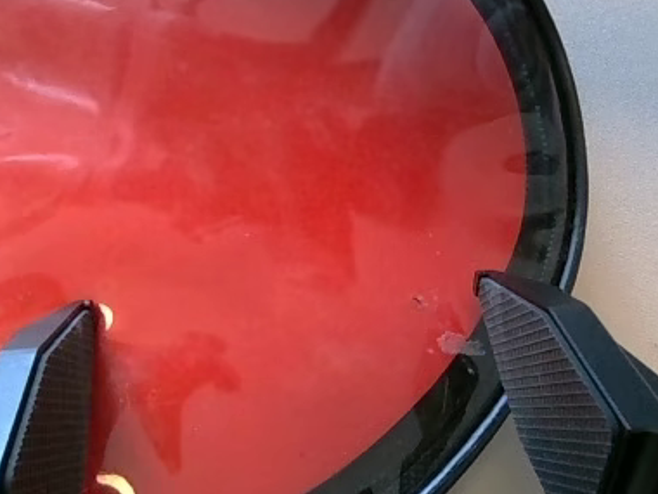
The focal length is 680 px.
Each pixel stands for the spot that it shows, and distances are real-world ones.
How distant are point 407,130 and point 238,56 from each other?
4.3 cm

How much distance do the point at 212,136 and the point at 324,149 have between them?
2.5 centimetres

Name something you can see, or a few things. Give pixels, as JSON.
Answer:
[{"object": "black zip edging", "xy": [563, 151]}]

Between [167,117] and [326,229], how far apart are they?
0.043m

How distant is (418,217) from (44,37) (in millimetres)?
92

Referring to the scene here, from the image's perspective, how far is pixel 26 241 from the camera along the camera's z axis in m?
0.131

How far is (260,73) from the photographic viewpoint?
158 millimetres

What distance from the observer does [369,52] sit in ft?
0.541

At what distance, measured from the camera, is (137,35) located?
154 millimetres

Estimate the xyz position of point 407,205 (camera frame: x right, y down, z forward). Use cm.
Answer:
(1.8, -0.9, 15.5)

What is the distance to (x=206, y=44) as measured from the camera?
157 millimetres

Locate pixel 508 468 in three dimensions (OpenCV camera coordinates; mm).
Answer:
(38, 47, 144)

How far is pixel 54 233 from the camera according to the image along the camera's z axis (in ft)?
0.435

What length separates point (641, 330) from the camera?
6.37 inches

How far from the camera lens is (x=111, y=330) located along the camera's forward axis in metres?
0.131
